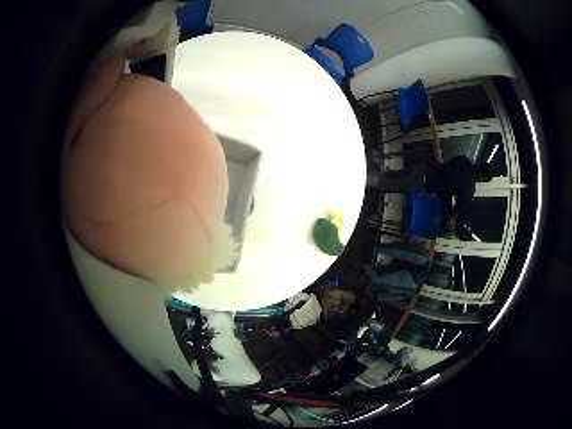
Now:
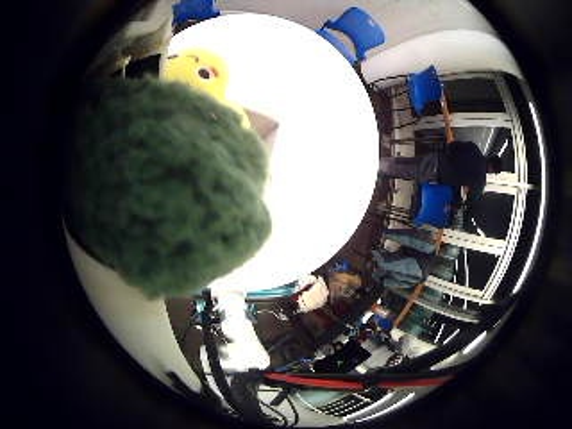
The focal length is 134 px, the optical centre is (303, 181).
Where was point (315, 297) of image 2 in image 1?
[308, 314]
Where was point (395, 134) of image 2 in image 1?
[384, 149]
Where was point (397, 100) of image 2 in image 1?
[385, 116]
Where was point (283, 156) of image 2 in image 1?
[268, 178]
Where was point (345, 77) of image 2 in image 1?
[332, 95]
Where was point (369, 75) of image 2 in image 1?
[358, 92]
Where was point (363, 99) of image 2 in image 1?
[350, 118]
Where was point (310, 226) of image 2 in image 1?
[296, 246]
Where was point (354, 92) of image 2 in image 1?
[341, 111]
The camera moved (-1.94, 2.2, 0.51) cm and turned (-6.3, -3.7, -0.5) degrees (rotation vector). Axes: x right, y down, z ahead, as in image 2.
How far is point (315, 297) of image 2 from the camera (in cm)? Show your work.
Same point in image 1: (308, 314)
Lens distortion: too large to triangulate
Depth ≈ 106.1 cm
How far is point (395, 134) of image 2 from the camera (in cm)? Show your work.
Same point in image 1: (384, 149)
Lens distortion: too large to triangulate
Depth ≈ 221.8 cm
